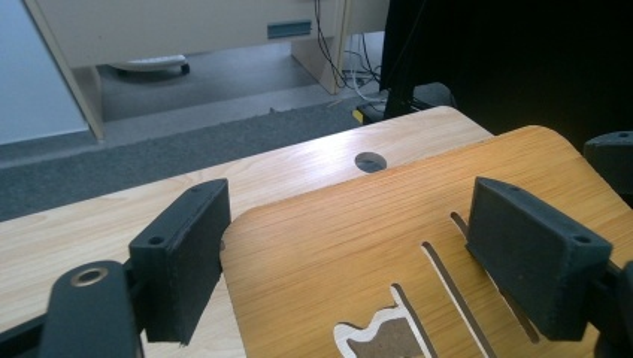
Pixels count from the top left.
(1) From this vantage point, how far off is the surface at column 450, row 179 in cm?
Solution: 10.1 cm
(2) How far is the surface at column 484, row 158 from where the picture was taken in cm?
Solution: 10.6 cm
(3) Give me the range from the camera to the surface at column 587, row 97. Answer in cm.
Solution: 104.5 cm
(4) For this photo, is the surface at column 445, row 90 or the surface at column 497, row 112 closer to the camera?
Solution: the surface at column 497, row 112
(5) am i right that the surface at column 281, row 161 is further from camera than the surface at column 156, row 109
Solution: no
